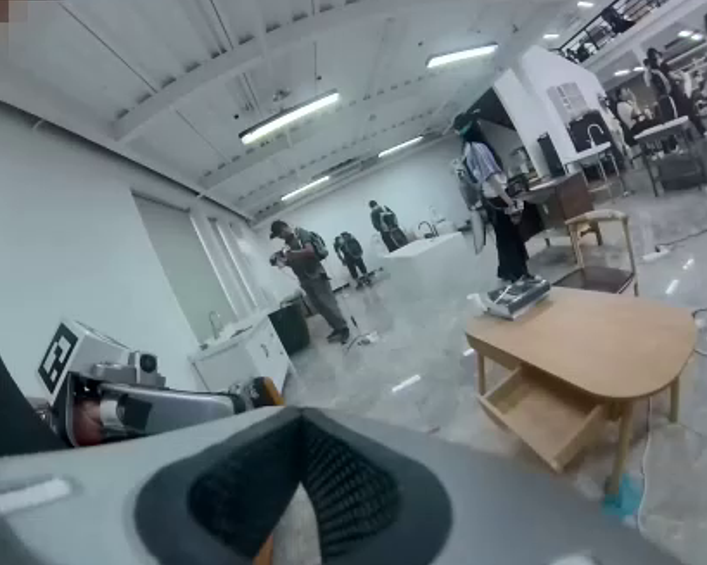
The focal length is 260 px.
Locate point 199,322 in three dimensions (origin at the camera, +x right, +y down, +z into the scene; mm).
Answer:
(-1585, 427, 2397)

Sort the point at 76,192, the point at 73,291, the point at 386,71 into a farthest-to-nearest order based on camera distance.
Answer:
the point at 386,71
the point at 76,192
the point at 73,291

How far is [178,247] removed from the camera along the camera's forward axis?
102.17 inches

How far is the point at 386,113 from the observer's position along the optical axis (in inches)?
162.20

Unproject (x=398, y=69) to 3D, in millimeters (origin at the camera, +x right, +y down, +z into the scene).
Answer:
(733, -2911, 3059)

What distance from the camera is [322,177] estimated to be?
4.55 m

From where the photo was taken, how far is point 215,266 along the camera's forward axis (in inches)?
133.94

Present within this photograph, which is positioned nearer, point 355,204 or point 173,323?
point 173,323

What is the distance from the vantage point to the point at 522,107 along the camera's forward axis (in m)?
4.17

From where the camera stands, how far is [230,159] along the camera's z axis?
3.28 m

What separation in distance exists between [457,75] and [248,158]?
12.449 ft

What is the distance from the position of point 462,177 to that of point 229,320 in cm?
316.0

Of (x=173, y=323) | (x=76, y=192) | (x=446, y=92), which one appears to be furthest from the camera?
(x=446, y=92)

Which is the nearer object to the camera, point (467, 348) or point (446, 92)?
point (467, 348)

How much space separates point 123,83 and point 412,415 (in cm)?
309.0

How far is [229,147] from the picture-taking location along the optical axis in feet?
9.70

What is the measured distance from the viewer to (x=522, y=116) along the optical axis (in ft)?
13.95

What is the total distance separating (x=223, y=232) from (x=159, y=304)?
257.2 centimetres

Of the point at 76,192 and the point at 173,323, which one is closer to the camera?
the point at 76,192

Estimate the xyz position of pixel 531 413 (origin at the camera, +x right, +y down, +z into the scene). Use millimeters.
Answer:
(598, 423, 754)

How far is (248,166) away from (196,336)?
8.329 ft

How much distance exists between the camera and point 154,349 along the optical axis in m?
1.43

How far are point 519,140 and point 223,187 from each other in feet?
21.59
